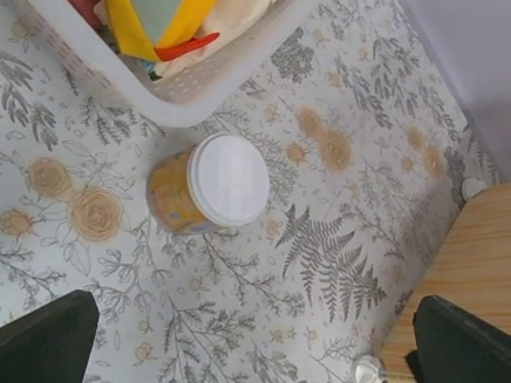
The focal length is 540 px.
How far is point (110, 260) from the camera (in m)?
0.388
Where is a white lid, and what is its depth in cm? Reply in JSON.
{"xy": [227, 168], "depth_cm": 37.0}
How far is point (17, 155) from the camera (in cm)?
35.5
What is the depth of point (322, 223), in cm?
52.4
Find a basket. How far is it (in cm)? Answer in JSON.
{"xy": [179, 102], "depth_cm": 32.5}
